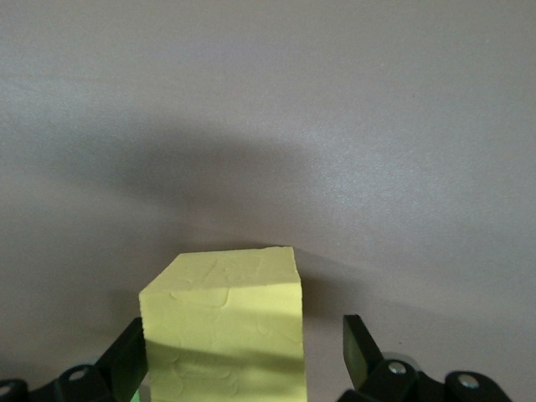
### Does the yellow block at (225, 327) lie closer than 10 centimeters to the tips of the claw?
yes

